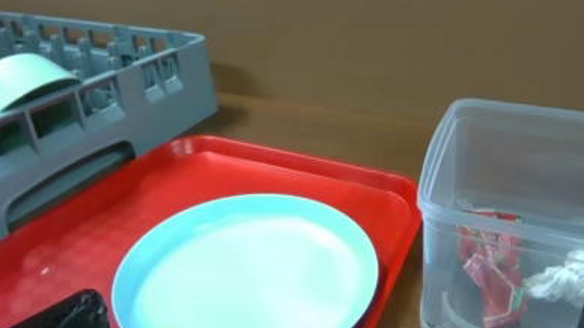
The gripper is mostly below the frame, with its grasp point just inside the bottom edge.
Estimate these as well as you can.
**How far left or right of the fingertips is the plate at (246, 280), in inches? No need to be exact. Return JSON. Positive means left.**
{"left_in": 3}

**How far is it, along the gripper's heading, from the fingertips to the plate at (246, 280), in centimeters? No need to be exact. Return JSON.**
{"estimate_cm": 21}

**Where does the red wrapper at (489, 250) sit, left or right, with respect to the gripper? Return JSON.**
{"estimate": "right"}

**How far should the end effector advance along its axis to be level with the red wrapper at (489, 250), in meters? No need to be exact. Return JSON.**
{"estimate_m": 0.15}

